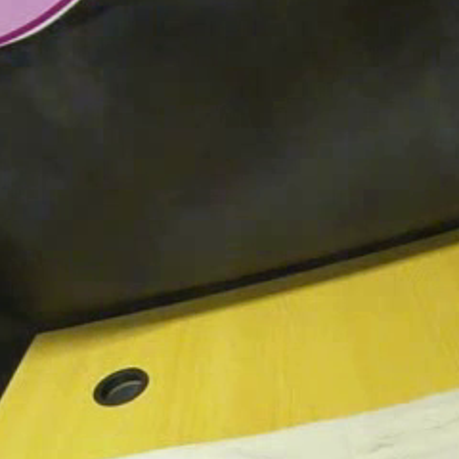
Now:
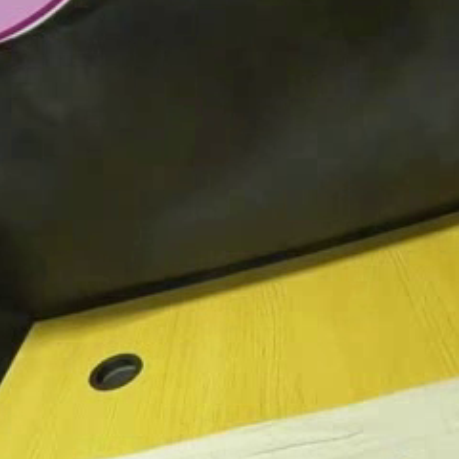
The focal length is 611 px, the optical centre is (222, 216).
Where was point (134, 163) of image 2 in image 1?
[143, 171]
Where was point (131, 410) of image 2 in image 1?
[136, 424]
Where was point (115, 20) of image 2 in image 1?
[125, 22]
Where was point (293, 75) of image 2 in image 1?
[308, 82]
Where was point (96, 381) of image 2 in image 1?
[101, 395]
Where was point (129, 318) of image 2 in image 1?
[135, 331]
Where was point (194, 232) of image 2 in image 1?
[203, 243]
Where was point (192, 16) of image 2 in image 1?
[205, 19]
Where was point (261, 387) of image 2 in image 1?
[272, 403]
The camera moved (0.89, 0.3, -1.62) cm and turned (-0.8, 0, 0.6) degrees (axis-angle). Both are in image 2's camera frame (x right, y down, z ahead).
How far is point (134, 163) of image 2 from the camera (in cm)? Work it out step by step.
In image 1: (143, 171)
Lens distortion: too large to triangulate
Estimated depth ~ 52.0 cm
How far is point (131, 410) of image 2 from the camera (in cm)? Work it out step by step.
In image 1: (136, 424)
Lens distortion: too large to triangulate
Estimated depth ~ 49.2 cm
